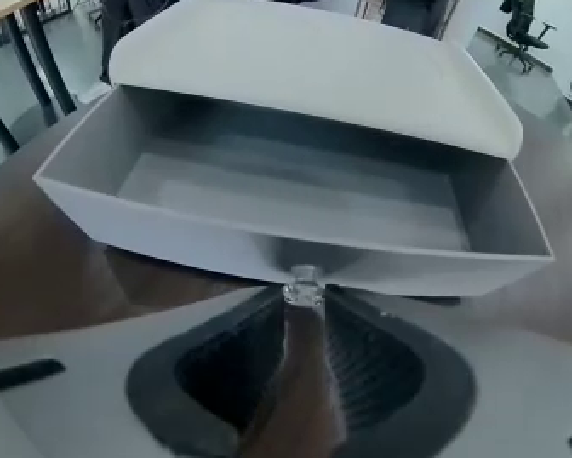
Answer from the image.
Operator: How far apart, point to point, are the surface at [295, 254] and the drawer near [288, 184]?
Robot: approx 5.7 cm
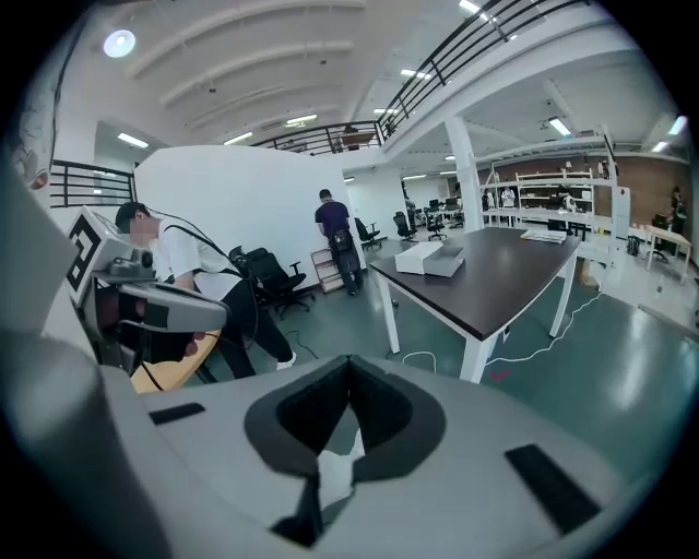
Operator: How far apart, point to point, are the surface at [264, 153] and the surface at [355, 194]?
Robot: approx 359.9 cm
